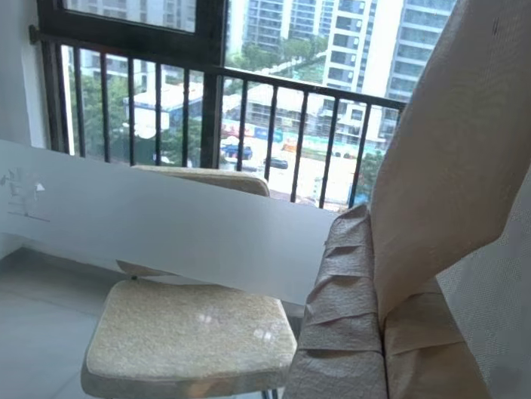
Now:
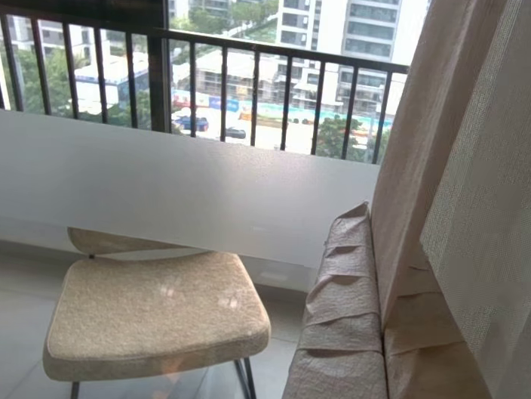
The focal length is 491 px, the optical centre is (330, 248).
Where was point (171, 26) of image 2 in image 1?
[226, 63]
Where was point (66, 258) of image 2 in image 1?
[111, 277]
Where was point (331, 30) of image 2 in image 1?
[377, 69]
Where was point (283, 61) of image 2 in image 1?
[329, 96]
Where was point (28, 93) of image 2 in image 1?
[87, 115]
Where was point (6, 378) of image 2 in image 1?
[44, 388]
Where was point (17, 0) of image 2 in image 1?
[90, 36]
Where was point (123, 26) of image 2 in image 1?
[182, 62]
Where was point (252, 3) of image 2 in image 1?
[303, 40]
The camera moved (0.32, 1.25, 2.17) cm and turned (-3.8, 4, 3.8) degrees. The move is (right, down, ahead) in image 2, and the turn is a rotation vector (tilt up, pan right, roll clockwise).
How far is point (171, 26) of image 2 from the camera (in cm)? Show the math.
Same point in image 1: (226, 63)
Lens distortion: small
With the camera's turn undone = (226, 63) rotated by (3.8, -4, -3.8) degrees = (172, 30)
Shift in y = 30 - 26 = 4 px, too small to triangulate
Estimated depth ≈ 180.8 cm
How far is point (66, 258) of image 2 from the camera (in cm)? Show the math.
Same point in image 1: (111, 277)
Lens distortion: small
With the camera's turn undone = (111, 277) rotated by (3.8, -4, -3.8) degrees = (71, 261)
Shift in x = 71 - 66 = 5 px, too small to triangulate
Estimated depth ≈ 215.1 cm
